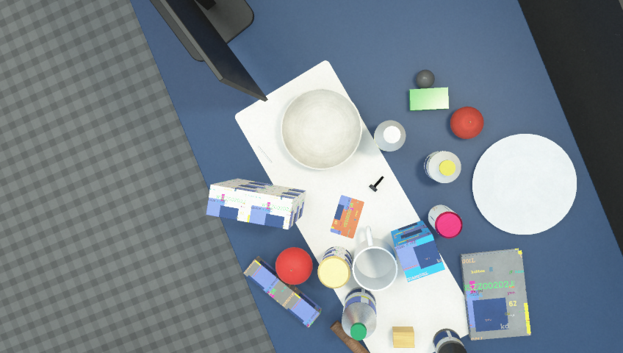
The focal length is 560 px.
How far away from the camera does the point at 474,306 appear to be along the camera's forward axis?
3.912ft

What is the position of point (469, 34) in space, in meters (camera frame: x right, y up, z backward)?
(0.336, 0.302, -1.191)

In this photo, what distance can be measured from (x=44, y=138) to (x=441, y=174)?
1.568 m

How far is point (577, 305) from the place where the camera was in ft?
3.924

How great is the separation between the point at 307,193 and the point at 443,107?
1.132 feet

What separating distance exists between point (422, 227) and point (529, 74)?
399mm

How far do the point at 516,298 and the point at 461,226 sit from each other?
24.0 cm

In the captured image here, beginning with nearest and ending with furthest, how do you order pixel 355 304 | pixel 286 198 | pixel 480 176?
pixel 286 198 < pixel 355 304 < pixel 480 176

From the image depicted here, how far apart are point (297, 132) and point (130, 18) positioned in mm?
1096

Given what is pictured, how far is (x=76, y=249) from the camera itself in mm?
2068

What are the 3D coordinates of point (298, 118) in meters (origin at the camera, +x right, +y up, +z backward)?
(-0.028, 0.126, -1.224)

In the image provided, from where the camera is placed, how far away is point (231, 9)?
1231 mm

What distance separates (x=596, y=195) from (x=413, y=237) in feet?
1.417

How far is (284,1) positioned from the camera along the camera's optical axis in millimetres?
1228

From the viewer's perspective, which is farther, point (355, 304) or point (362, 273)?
point (362, 273)

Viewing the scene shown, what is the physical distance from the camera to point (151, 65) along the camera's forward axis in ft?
6.575

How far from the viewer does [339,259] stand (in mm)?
1121

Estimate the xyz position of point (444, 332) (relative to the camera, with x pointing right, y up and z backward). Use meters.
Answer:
(0.285, -0.334, -1.201)

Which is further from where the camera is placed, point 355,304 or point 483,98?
point 483,98

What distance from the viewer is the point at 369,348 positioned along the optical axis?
4.090 feet

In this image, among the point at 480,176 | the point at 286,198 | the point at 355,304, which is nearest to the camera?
the point at 286,198

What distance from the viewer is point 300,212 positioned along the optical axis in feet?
3.904
